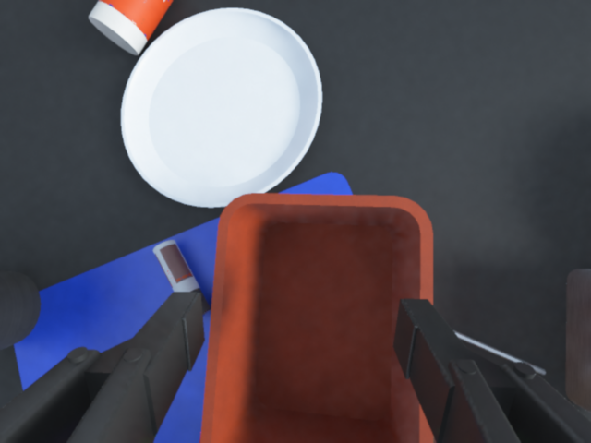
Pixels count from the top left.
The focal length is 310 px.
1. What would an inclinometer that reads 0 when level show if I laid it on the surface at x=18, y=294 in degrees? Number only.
81
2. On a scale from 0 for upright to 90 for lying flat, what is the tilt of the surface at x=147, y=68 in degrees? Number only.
55
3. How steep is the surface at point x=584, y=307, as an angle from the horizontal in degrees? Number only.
90
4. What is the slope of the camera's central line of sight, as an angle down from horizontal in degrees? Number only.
79
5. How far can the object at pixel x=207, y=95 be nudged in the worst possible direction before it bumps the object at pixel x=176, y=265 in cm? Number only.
3
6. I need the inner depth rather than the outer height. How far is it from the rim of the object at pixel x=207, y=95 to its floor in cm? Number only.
1
